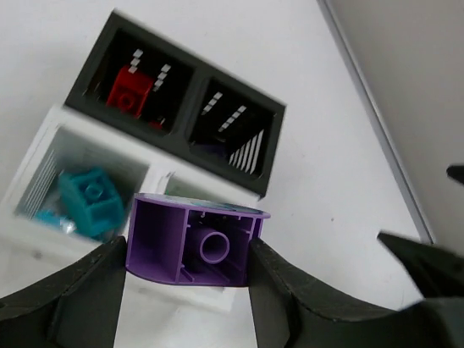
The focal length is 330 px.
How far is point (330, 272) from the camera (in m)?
0.475
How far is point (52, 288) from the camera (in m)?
0.088
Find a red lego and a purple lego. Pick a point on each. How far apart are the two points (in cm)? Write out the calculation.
Red lego: pixel (130, 90), depth ≈ 31.9 cm
Purple lego: pixel (196, 241), depth ≈ 13.5 cm
Difference in the image plane ≈ 14.3 cm
Depth difference = 31.9 - 13.5 = 18.4 cm
Distance = sqrt(difference in the image plane^2 + depth difference^2) = sqrt(14.3^2 + 18.4^2) = 23.3 cm
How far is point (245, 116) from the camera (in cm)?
35.0
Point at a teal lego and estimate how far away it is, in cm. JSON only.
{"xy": [92, 197], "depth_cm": 28.2}
